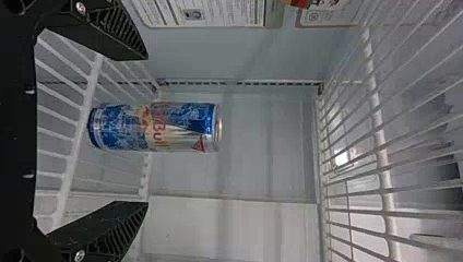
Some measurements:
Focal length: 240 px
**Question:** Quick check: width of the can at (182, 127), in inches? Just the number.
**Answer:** 1.9

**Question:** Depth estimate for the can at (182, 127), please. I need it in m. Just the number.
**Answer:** 0.231

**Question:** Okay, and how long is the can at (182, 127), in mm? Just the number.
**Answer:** 135

